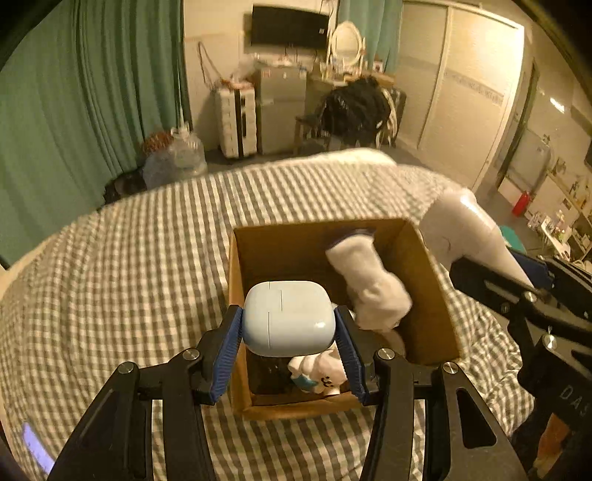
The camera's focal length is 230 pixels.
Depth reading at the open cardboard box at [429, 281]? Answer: about 22.0 centimetres
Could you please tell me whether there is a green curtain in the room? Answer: Yes, a green curtain hangs on the left side of the room.
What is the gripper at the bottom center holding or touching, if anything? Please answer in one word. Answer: Case
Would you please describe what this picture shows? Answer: A two-fingered gripper holds a small pale, rounded case above an open cardboard box with white items in it, on a bed with a checkered cover, while another dark gripper arm holds a white item on the right.
